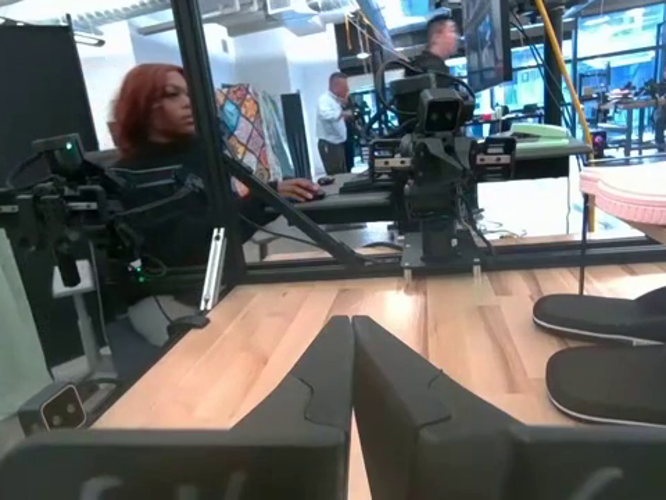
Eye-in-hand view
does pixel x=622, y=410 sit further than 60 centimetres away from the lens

No.

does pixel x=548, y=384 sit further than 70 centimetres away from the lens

No.

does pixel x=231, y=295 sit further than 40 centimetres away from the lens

Yes.

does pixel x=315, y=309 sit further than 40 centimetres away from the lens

Yes.

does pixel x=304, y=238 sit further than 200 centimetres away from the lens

No.

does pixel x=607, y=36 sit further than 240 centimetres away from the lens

Yes.

